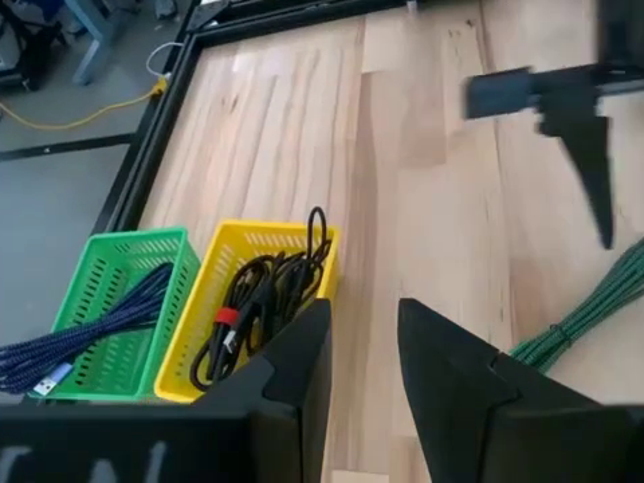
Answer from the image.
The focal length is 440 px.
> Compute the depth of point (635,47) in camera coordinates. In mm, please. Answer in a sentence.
The z-distance from the camera to point (635,47) is 192 millimeters.
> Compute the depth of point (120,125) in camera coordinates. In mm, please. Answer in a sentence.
The z-distance from the camera to point (120,125) is 2137 millimeters.
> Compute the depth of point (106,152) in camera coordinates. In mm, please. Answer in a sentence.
The z-distance from the camera to point (106,152) is 2056 millimeters.
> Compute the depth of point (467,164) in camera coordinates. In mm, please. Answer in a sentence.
The z-distance from the camera to point (467,164) is 407 millimeters.
